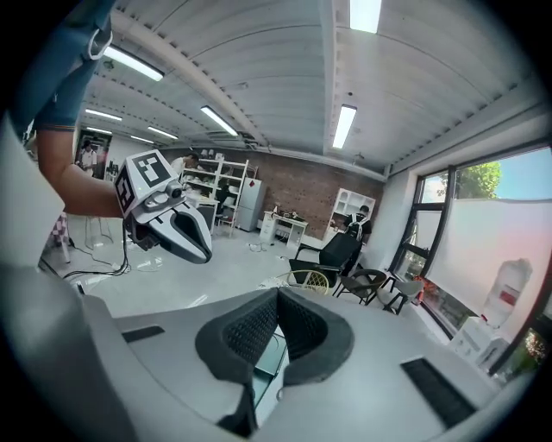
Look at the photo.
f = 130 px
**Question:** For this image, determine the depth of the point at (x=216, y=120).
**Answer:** 2.61 m.

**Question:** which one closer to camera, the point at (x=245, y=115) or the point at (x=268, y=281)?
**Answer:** The point at (x=268, y=281).

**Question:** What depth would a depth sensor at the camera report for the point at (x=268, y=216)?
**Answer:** 4.03 m.

